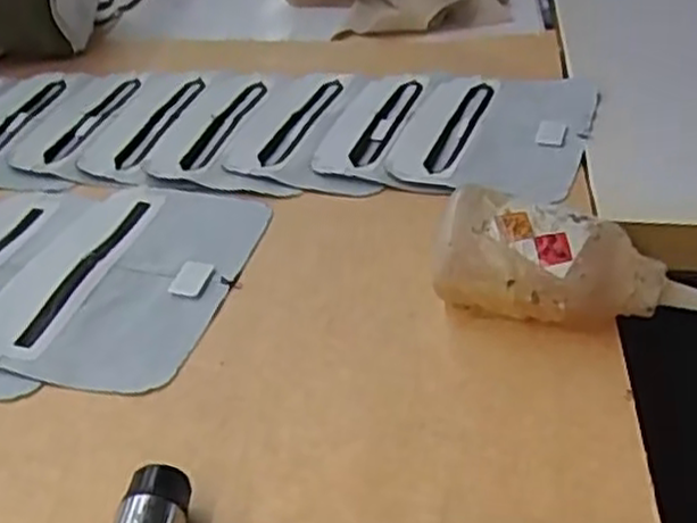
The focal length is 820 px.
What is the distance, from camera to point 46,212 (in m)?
0.563

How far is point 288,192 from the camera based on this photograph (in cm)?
57.7

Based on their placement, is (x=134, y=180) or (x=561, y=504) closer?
(x=561, y=504)

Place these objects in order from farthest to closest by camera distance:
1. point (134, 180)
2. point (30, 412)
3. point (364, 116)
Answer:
point (364, 116)
point (134, 180)
point (30, 412)

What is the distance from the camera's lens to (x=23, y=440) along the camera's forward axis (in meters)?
0.394

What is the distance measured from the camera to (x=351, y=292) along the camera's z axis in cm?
48.6

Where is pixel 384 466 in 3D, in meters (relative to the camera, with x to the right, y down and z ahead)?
(0.017, 0.094, 0.377)

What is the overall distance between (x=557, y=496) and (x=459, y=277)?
4.82 inches

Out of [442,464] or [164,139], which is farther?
[164,139]

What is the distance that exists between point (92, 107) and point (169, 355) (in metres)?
0.323

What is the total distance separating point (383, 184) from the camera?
0.574 metres

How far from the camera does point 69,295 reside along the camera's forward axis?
48.2cm

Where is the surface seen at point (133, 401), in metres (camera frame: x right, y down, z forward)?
(-0.110, 0.072, 0.416)

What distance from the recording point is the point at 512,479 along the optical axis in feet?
1.202

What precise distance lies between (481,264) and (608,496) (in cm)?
12.8

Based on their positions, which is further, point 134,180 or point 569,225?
point 134,180

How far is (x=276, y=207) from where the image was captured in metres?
0.563

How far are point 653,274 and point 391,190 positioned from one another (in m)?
0.205

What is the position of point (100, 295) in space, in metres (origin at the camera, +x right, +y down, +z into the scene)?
(-0.147, 0.020, 0.483)

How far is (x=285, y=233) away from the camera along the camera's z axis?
0.537 m

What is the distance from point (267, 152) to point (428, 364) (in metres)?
0.250

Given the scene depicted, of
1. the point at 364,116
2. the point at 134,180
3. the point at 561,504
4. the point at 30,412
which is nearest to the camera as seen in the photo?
the point at 561,504

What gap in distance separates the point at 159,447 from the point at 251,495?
53 mm
